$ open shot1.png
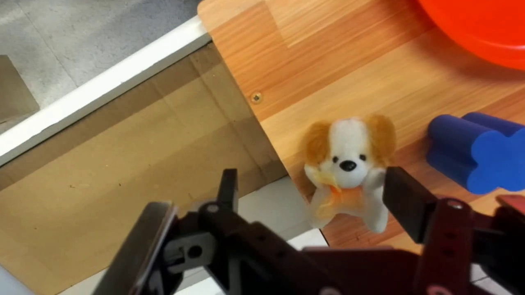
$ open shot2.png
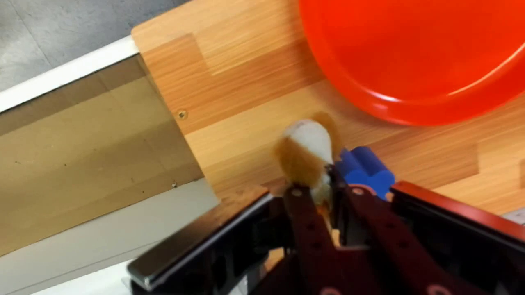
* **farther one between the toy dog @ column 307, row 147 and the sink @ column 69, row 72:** The sink
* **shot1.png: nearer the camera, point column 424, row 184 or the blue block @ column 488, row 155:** The blue block @ column 488, row 155
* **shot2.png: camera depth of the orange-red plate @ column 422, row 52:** 0.186 metres
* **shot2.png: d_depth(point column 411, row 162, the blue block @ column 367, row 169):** 0.033 metres
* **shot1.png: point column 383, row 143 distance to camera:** 0.156 metres
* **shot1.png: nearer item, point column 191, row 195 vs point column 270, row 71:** Point column 270, row 71
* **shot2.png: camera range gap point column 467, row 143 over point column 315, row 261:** 0.140 metres
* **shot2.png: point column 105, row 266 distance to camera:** 0.259 metres
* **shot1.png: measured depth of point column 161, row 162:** 0.283 metres
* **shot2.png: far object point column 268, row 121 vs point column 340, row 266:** Point column 268, row 121
